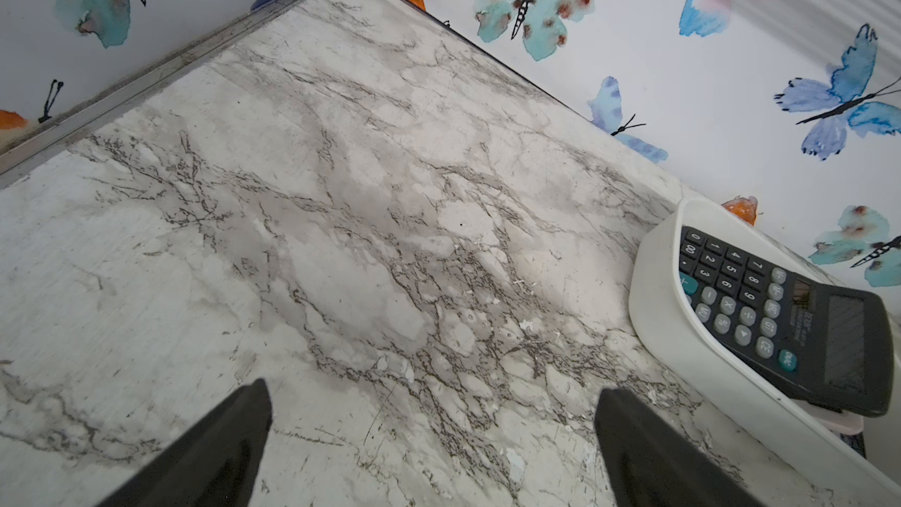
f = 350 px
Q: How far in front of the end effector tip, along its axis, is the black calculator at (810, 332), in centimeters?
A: 14.3
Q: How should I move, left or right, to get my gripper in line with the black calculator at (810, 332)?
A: right
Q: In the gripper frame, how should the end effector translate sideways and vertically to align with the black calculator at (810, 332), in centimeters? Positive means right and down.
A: 29.9, 12.2
